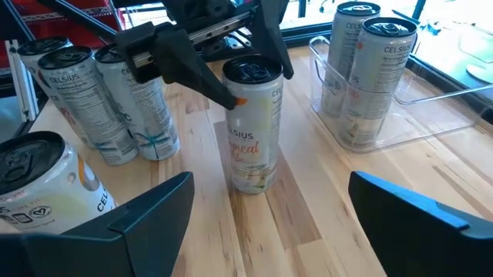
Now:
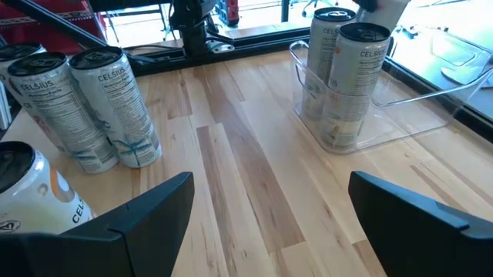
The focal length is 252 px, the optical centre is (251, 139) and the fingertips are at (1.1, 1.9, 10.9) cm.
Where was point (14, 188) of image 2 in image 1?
[46, 175]
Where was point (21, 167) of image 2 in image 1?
[52, 156]
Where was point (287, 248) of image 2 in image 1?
[303, 245]
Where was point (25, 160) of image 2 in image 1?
[56, 149]
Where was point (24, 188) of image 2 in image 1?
[55, 175]
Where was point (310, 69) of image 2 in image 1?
[330, 65]
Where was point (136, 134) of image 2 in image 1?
[156, 127]
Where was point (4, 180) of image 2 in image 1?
[37, 167]
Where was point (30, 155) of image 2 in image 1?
[60, 144]
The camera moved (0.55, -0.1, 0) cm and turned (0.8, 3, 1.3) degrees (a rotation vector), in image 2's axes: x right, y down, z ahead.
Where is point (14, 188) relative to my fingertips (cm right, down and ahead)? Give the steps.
Match in image 1: (46, 175)
Lens distortion: small
With the camera's turn undone = (46, 175) rotated by (-0.8, -3, -1.3) degrees = (24, 185)
Parallax in x = 24 - 14 = 10 px
Pixels from centre = 24 - 251 = -227 px
Depth = (focal length * move right - pixels from centre * move ahead) / parallax = (252 * 0.55 - (-227) * 0) / 10 = (138.6 - 0) / 10 = 138.6 / 10 = 13.9 cm
Right of the camera ≈ -13.3 cm
Down from the camera ≈ 2.8 cm
From the fingertips = (right, down, depth) - fingertips = (-13.3, 2.8, 13.9) - (1.1, 1.9, 10.9) = (-14.4, 0.9, 3.0) cm
Is that point where the fingertips would close? no
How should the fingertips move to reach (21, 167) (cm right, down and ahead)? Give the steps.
Match in image 1: (52, 156)
Lens distortion: small
With the camera's turn undone = (52, 156) rotated by (-0.8, -3, -1.3) degrees = (30, 165)
Parallax in x = 30 - 21 = 9 px, too small to triangulate
Depth ≈ 15.4 cm
Right of the camera ≈ -14.3 cm
Down from the camera ≈ 1.8 cm
From the fingertips = (right, down, depth) - fingertips = (-14.3, 1.8, 15.4) - (1.1, 1.9, 10.9) = (-15.4, -0.1, 4.5) cm
Is that point where the fingertips would close? no
